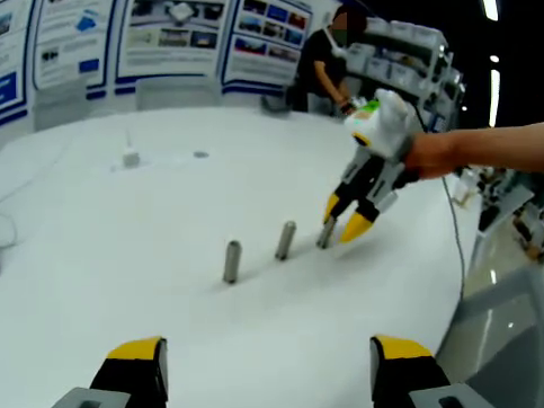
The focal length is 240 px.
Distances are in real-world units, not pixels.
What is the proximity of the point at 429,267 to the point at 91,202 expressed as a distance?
60.7 cm

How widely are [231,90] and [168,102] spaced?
4.748ft

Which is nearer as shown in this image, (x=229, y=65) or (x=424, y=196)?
(x=424, y=196)

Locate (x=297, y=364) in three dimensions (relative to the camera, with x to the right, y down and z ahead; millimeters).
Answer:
(26, 150, 188)

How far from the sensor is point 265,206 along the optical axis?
0.409 m

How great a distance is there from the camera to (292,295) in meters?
0.261

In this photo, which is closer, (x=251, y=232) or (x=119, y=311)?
(x=119, y=311)

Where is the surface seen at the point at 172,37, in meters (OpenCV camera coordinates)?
(-0.817, -1.450, 1.557)

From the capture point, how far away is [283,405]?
151mm

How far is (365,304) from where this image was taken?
26.8cm

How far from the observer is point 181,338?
0.614 feet

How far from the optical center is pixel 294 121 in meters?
1.138

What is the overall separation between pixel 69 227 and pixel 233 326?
284 millimetres

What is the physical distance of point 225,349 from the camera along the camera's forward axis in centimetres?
18.9

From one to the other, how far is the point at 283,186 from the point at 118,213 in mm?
315

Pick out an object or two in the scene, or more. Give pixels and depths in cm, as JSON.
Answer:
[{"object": "person", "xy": [323, 54], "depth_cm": 132.5}]

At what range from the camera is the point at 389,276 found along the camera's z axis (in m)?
0.322

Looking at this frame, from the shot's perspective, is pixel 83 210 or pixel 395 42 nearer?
pixel 83 210
